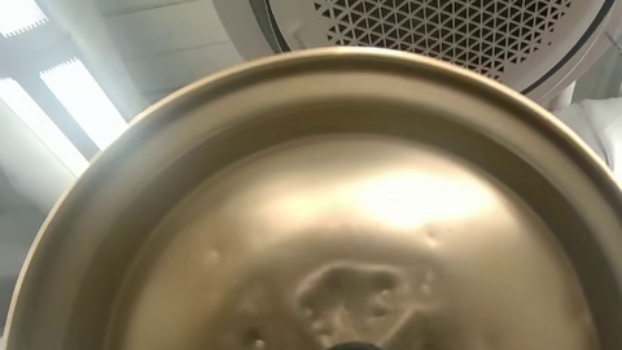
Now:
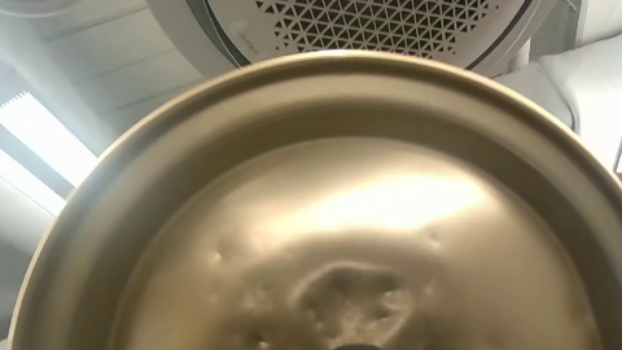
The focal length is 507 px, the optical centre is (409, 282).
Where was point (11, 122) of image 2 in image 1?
[56, 85]
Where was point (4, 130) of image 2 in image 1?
[49, 92]
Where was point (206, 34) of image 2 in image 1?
[261, 28]
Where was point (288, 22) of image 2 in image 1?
[342, 28]
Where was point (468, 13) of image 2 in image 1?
[520, 45]
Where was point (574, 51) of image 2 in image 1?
[617, 99]
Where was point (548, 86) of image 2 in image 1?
[586, 129]
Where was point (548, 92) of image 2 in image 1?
[585, 134]
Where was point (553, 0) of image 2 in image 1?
[606, 45]
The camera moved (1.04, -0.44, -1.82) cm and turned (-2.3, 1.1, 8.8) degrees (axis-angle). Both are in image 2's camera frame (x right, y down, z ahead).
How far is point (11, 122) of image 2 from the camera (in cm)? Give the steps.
In image 1: (56, 85)
Lens distortion: too large to triangulate
Depth ≈ 127.3 cm
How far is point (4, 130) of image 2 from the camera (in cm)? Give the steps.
In image 1: (49, 92)
Lens distortion: too large to triangulate
Depth ≈ 127.4 cm
